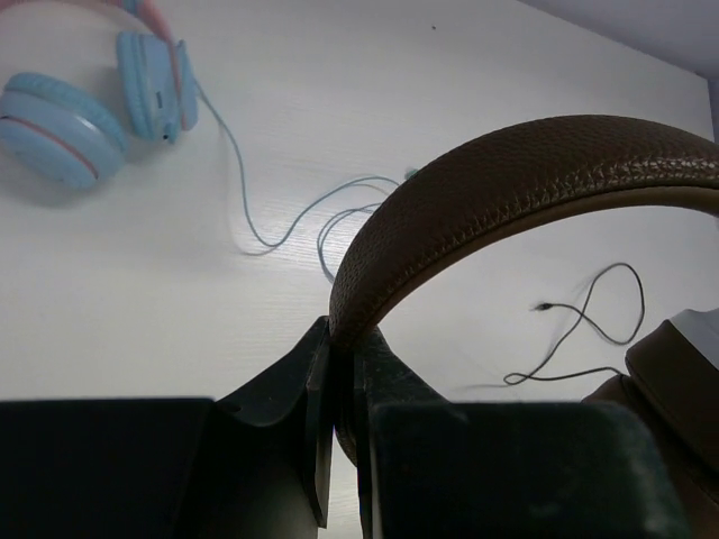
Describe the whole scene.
A white surface holds light blue headphones with a pink band and a thin blue cable at the upper left. In front, a brown, leather-textured headband arches from the gripper's dark jaws toward the right edge. A thin black cable lies loosely on the surface at the right.
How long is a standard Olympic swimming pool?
50 metres
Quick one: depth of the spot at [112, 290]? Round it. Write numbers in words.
thirty-seven centimetres
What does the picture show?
A gripper's dark jaws are at a brown leather-look headband above a white surface, with a pair of blue and pink headphones nearby.
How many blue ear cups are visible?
Two ear cups
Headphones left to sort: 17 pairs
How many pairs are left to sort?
17 pairs
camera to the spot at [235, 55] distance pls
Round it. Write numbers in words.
forty-four centimetres
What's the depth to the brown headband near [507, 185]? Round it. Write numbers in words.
nine centimetres
